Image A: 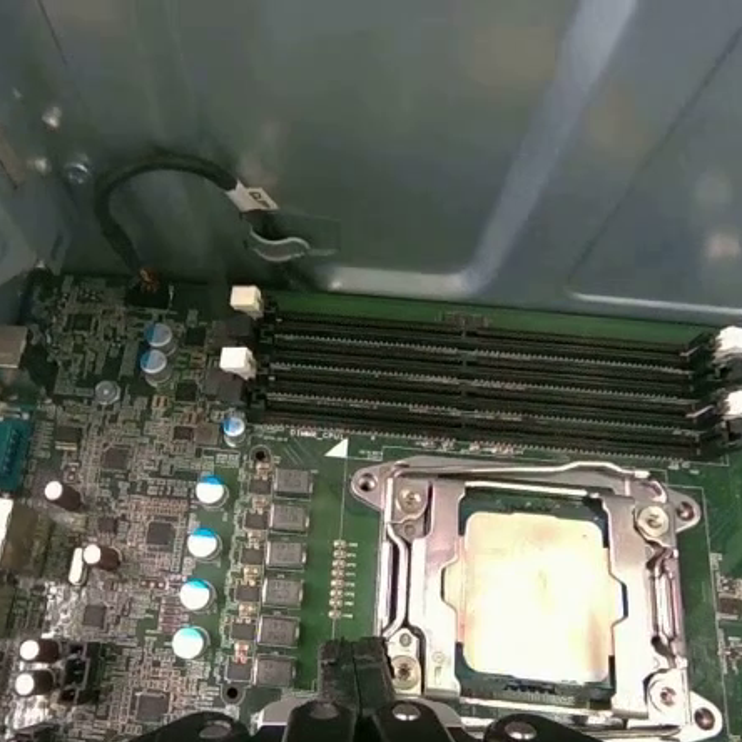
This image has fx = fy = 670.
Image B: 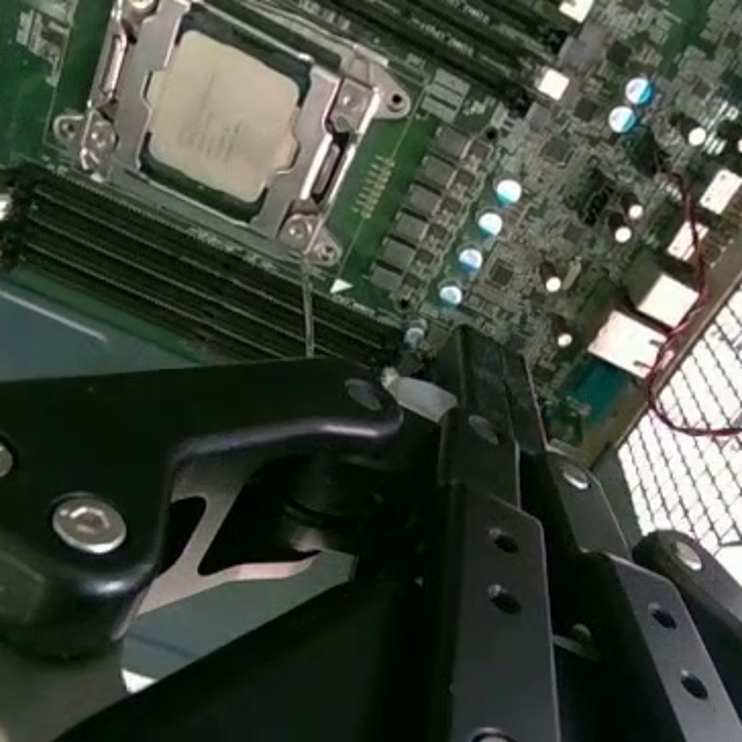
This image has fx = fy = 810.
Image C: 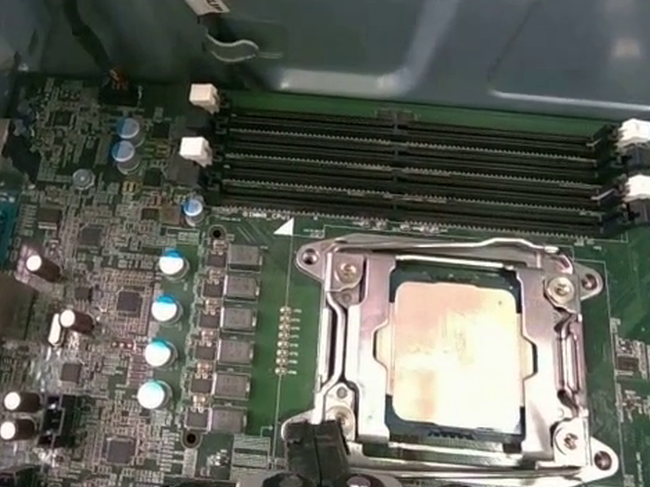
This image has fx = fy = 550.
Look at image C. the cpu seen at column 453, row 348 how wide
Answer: 4.5 cm.
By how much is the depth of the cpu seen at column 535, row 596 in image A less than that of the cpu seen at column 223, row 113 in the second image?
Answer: 7.5 cm.
